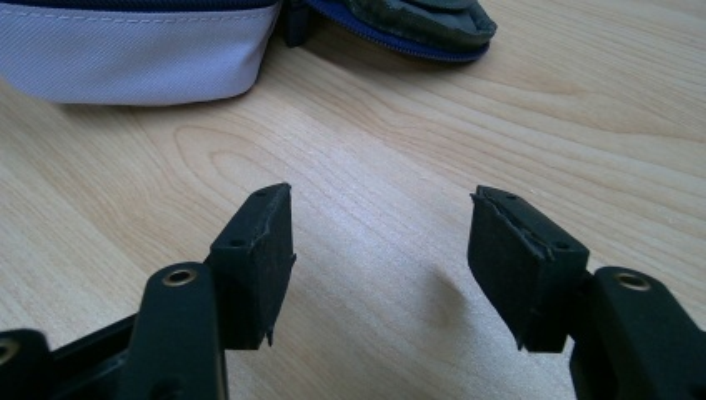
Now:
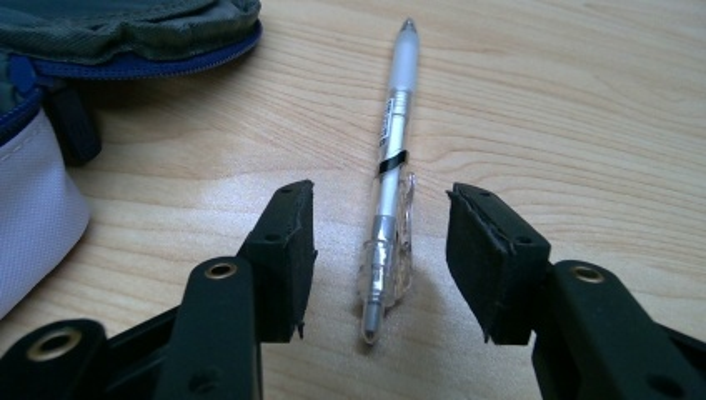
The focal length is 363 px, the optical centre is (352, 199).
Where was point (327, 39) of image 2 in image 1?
[681, 38]
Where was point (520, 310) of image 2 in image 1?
on the gripper
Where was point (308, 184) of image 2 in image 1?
on the gripper
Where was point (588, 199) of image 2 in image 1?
out of view
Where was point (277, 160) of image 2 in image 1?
[668, 129]
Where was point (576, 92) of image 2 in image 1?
out of view
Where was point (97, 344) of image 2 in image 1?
on the gripper
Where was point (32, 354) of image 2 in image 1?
on the gripper
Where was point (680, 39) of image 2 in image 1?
out of view
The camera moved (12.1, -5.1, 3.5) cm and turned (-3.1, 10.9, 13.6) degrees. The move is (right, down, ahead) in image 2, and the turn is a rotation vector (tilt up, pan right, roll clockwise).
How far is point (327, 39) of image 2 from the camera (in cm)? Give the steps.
In image 1: (681, 38)
Lens distortion: small
Corrected for the turn = (681, 38) rotated by (3.1, -10.9, -13.6) degrees = (538, -22)
Parallax in x = 538 - 327 = 211 px
Pixels from centre = 538 - 352 = 186 px
Depth = (focal length * move right - pixels from centre * move ahead) / parallax = (363 * 12.1 - 186 * 3.5) / 211 = (4392.3 - 651) / 211 = 3741.3 / 211 = 17.7 cm
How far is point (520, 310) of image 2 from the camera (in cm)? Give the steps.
In image 1: it moves with the camera, so can't triangulate
Depth: about 7.3 cm
